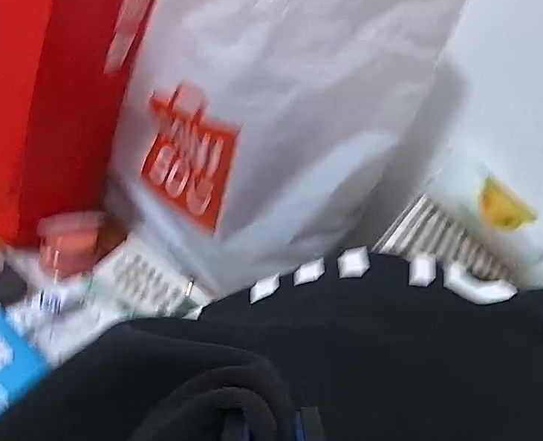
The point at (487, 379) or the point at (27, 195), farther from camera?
point at (27, 195)
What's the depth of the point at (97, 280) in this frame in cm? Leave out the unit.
34.2
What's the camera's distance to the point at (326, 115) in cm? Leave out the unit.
31.5
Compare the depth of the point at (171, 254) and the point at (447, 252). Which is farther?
point at (171, 254)
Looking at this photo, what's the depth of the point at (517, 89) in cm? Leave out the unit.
32.6
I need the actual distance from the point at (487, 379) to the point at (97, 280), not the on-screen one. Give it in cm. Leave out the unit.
28.6
